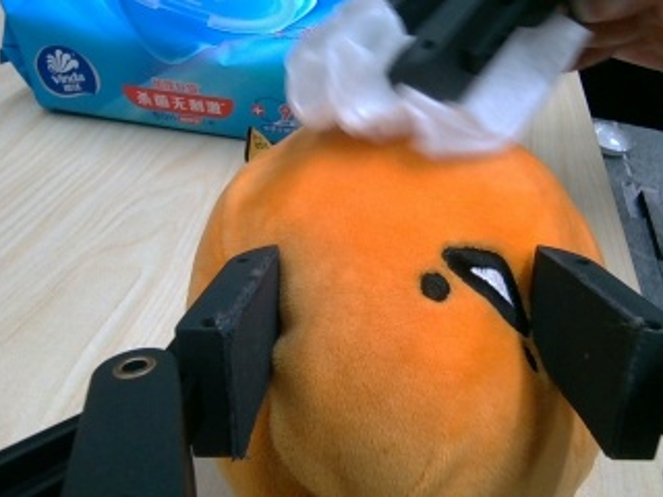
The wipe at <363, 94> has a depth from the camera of 10.4 centimetres.
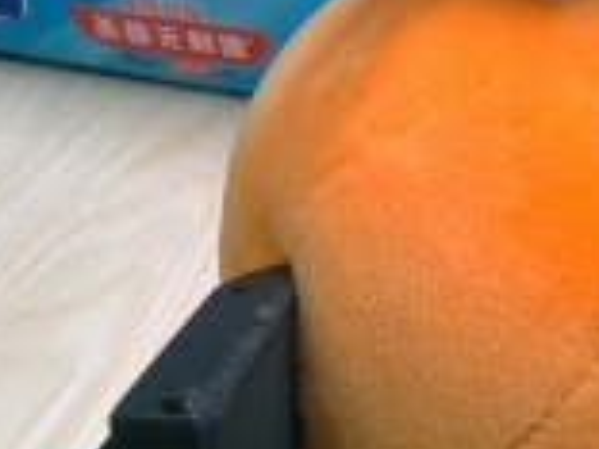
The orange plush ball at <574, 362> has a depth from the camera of 7.2 centimetres.
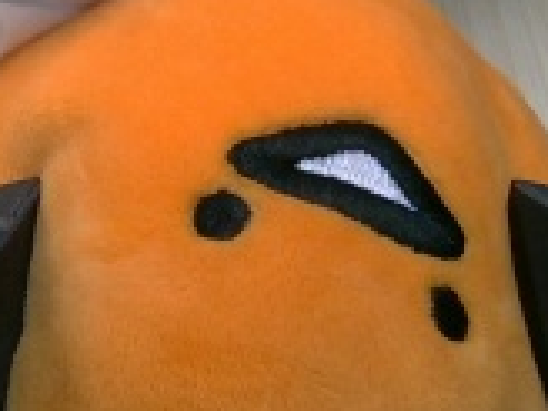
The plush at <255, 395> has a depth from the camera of 7.4 centimetres.
